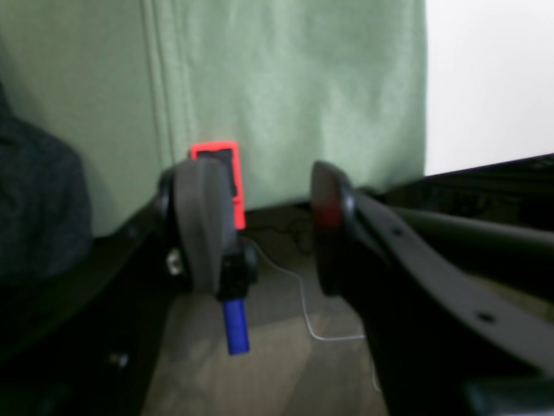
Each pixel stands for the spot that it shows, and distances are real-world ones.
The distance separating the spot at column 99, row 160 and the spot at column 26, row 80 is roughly 0.057 m.
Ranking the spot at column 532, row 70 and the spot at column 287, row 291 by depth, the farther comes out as the spot at column 287, row 291.
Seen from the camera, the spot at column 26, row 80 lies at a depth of 0.170 m.
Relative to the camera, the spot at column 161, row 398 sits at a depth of 0.975 m.
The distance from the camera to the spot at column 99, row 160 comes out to 0.183 m.
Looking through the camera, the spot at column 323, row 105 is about 0.205 m away.
